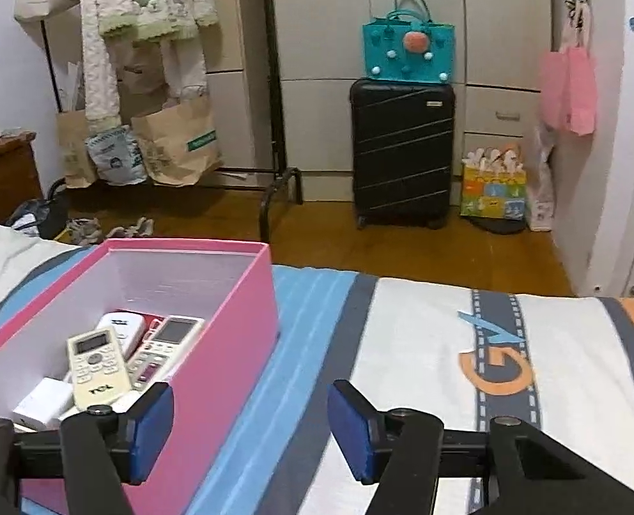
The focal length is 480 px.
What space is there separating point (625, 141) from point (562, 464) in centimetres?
132.0

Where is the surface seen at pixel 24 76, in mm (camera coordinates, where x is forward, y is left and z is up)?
(1524, 1122, 744)

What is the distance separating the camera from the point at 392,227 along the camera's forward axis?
69.19 inches

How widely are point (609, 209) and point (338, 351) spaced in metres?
1.083

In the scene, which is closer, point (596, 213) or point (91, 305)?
point (91, 305)

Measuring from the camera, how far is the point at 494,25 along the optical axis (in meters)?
1.526

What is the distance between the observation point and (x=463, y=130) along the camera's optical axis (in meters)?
1.738

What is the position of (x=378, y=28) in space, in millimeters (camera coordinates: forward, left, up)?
(1428, -217, 748)

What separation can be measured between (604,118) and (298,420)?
124.9cm

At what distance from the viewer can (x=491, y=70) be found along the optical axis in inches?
63.56

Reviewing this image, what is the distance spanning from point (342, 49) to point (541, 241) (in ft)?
3.327

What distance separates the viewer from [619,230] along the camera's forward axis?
1.179m

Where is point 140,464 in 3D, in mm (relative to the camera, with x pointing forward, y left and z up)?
(88, 36, -43)

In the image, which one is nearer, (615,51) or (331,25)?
(615,51)

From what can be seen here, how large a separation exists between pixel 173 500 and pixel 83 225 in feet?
5.077

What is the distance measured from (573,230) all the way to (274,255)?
40.41 inches

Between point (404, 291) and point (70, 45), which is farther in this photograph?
point (70, 45)

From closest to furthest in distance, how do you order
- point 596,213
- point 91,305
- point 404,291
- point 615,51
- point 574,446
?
1. point 574,446
2. point 91,305
3. point 404,291
4. point 615,51
5. point 596,213

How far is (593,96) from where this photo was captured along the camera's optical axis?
3.893 ft

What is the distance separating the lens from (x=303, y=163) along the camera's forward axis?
1870 mm

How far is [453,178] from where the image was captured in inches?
71.65

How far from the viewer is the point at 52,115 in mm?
1707

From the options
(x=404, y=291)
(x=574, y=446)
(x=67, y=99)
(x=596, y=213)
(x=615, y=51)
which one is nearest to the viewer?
(x=574, y=446)
